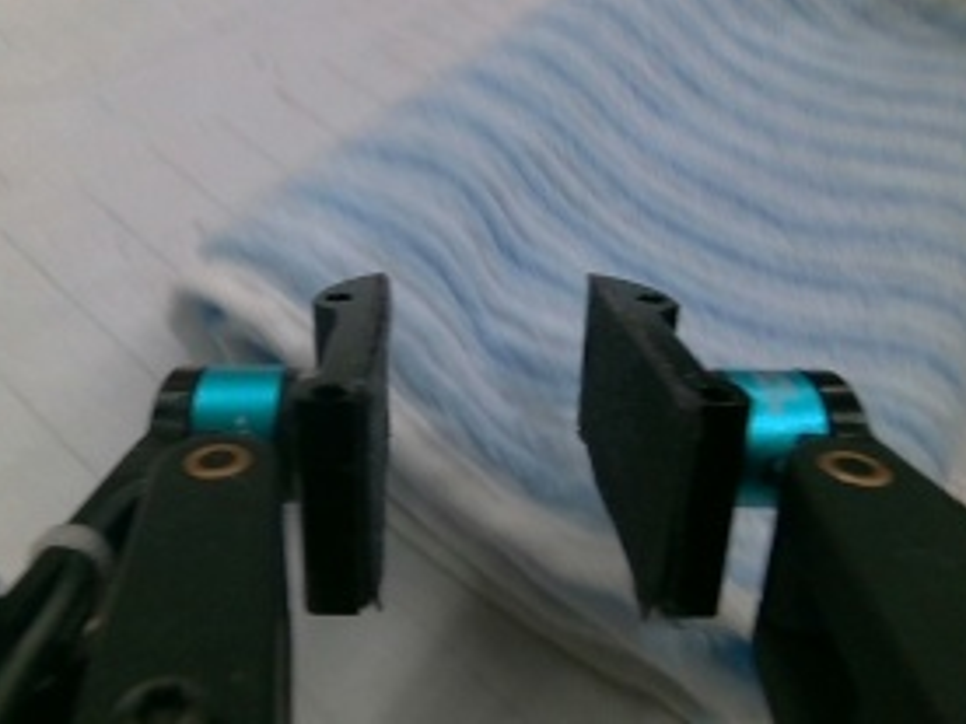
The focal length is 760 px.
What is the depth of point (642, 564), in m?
0.082
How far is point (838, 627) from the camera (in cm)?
6.1
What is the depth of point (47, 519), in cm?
12.3
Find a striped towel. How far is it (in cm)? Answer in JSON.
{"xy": [726, 138], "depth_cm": 22.7}
